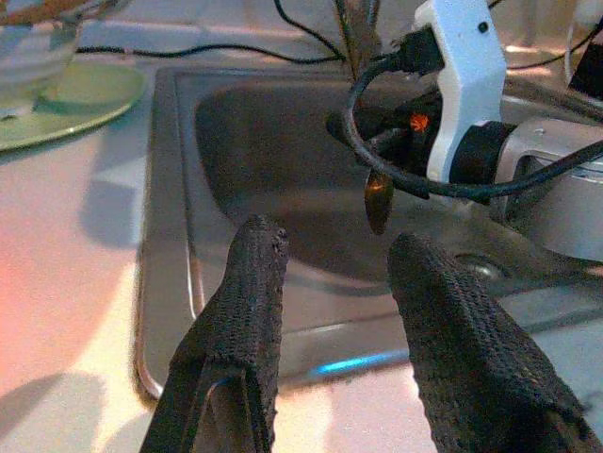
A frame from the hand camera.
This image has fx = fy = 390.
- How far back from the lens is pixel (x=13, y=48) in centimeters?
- Pixel (x=13, y=48) sits about 22.3 centimetres away.
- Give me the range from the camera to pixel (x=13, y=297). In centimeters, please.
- Roughly 14.7 centimetres.
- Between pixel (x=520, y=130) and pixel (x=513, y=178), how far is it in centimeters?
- Best guess: 2.5 centimetres.
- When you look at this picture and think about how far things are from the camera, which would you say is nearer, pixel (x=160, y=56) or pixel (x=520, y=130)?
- It's pixel (x=520, y=130).
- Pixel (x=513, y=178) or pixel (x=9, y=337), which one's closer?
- I'd say pixel (x=9, y=337).
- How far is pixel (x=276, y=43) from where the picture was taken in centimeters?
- Its depth is about 49.2 centimetres.
